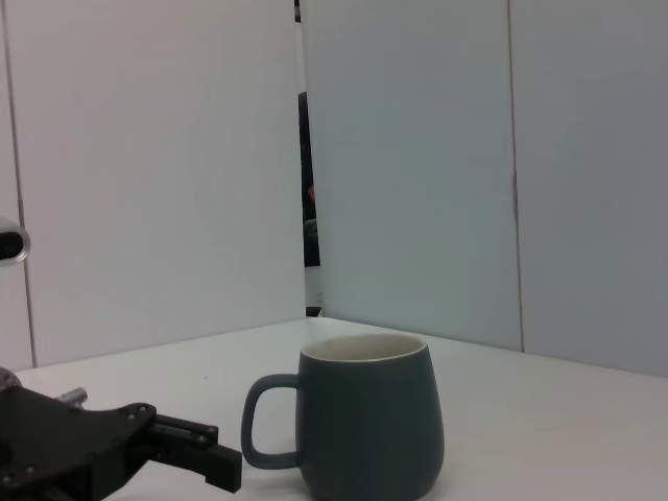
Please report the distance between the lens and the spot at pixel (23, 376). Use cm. approx. 73.4 cm
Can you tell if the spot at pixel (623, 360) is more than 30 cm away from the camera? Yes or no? yes
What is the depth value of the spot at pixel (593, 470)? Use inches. approx. 15.9 in
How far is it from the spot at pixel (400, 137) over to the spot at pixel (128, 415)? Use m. approx. 0.600 m
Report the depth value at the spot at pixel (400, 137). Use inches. approx. 33.1 in
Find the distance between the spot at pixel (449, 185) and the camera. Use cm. approx. 78.0 cm
